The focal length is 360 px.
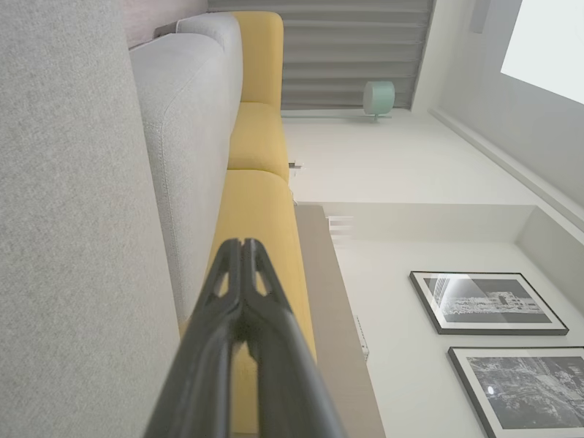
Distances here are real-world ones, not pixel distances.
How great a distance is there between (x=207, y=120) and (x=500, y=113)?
2955 mm

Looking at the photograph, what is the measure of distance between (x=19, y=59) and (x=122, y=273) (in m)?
0.19

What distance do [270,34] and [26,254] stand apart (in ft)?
9.58

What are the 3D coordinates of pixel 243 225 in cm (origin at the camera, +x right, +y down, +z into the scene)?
(-19.0, 2.4, 136.6)

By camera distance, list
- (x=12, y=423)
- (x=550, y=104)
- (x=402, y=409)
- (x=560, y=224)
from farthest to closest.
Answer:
(x=550, y=104), (x=560, y=224), (x=402, y=409), (x=12, y=423)

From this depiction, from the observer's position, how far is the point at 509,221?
7.905 ft

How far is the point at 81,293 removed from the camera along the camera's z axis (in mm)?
225

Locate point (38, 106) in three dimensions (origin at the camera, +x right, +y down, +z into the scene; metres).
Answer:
(-0.141, -0.063, 0.179)

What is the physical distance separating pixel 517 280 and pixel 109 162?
94.31 inches

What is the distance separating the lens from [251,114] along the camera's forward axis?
2.57 metres

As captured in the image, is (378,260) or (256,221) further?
(378,260)

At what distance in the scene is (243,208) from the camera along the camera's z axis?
1486 mm

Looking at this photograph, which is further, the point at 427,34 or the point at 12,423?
the point at 427,34

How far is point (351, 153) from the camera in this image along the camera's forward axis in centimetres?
292.5

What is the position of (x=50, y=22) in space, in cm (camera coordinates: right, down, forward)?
(-14.2, -11.8, 19.0)

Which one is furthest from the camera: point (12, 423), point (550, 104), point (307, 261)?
point (550, 104)

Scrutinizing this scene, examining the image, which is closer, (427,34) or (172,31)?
(172,31)

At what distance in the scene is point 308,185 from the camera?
7.885 ft

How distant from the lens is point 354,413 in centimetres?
111.5

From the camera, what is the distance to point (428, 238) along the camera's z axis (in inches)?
96.12

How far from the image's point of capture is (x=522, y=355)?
1719mm

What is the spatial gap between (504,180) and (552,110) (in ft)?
1.82

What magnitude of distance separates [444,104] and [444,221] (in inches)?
81.73
